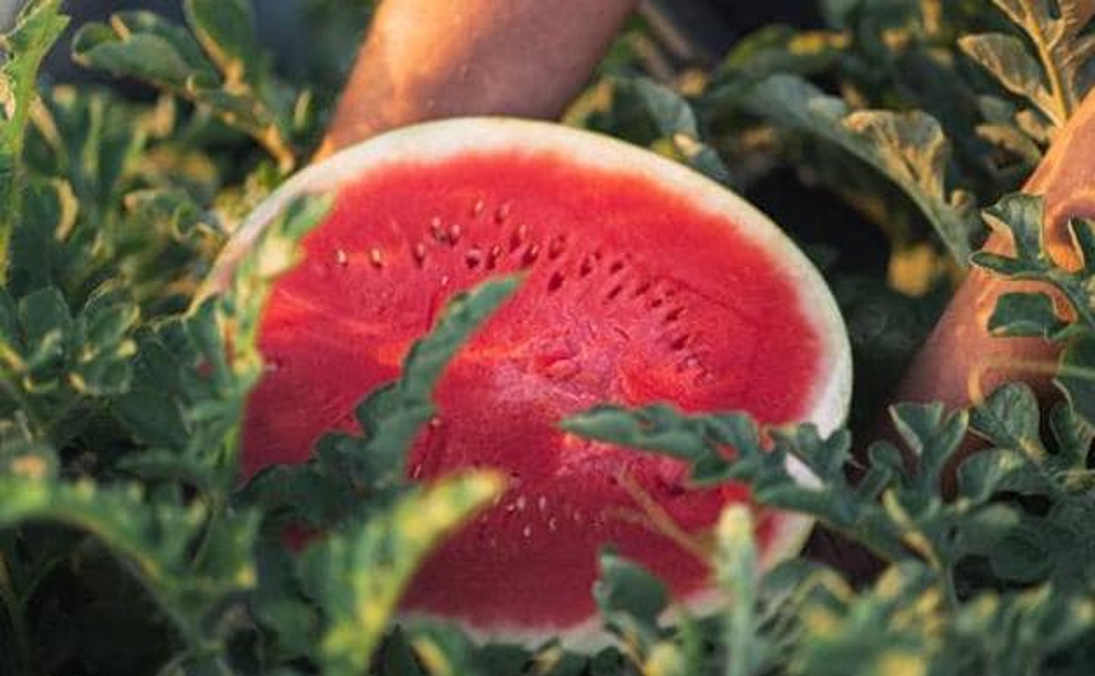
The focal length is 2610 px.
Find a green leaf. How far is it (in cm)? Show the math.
Position in the image: (878, 148)
Edges: (769, 78), (973, 213)
Span in pixels = sqrt((973 - 769)^2 + (213 - 78)^2) = 245 px
Physical span: about 10.8 cm
Distance from the camera = focal length * physical span / span in pixels = 2610 * 10.8 / 245 = 115.1 cm
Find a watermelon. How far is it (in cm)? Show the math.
Position in the image: (544, 350)
Edges: (234, 239), (829, 429)
Span in pixels = sqrt((829 - 234)^2 + (429 - 239)^2) = 625 px
Physical span: about 26.2 cm
Distance from the camera = focal length * physical span / span in pixels = 2610 * 26.2 / 625 = 109.4 cm
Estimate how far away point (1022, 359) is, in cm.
105.0
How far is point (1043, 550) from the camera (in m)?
0.999
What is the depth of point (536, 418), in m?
1.064
